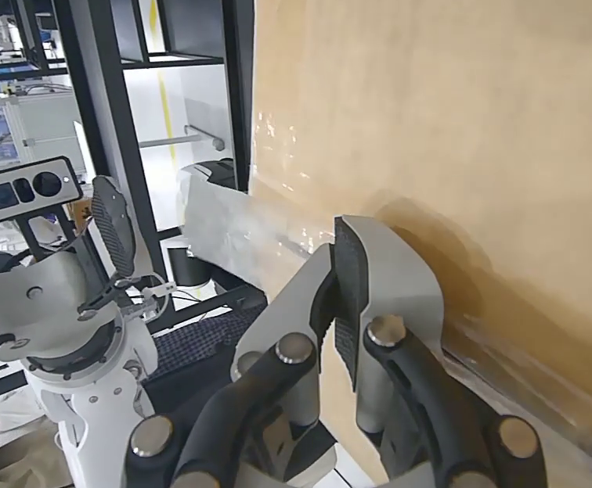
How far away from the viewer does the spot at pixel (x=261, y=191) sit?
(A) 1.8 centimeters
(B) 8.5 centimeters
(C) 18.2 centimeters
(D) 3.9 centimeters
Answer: C
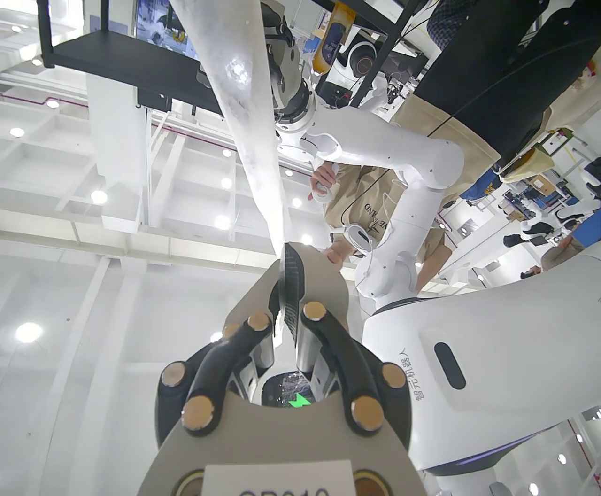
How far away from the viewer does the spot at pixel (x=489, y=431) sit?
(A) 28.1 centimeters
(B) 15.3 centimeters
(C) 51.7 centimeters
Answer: A
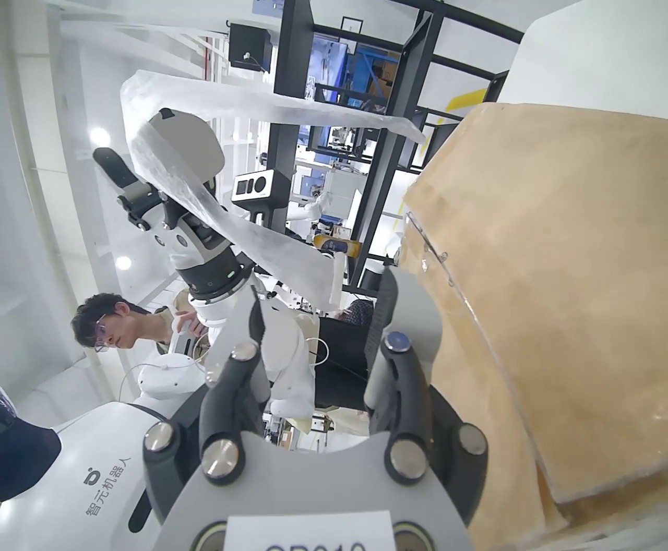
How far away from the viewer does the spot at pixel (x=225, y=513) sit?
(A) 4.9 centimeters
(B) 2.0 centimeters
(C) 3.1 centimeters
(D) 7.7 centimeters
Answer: A
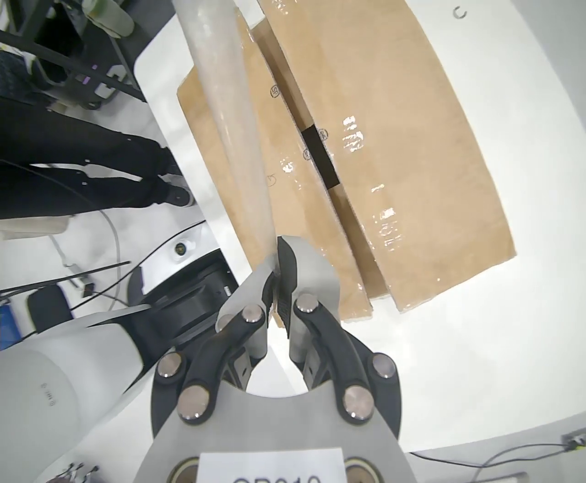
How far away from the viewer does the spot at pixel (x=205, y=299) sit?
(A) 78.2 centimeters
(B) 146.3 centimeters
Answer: A
